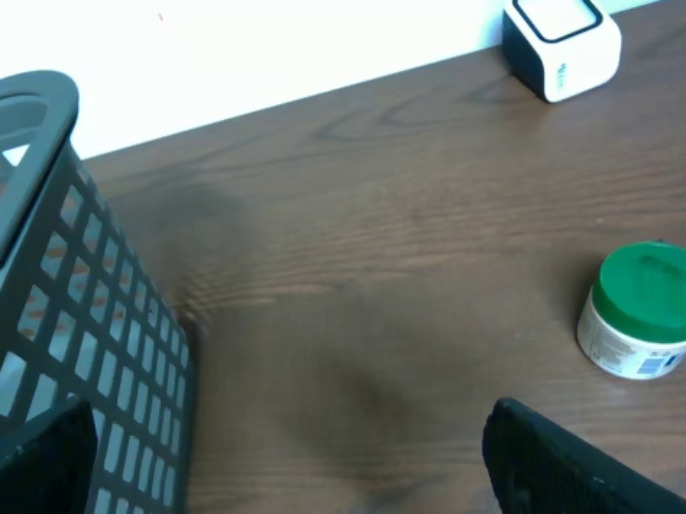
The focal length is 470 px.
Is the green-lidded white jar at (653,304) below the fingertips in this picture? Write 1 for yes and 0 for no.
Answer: 0.
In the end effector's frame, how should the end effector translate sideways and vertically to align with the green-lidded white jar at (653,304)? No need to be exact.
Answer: Move 23 centimeters right and 8 centimeters down.
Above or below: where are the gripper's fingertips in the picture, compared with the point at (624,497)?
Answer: In the picture, the gripper's fingertips are above the point at (624,497).
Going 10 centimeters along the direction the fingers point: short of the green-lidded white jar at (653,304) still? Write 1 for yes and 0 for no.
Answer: 1
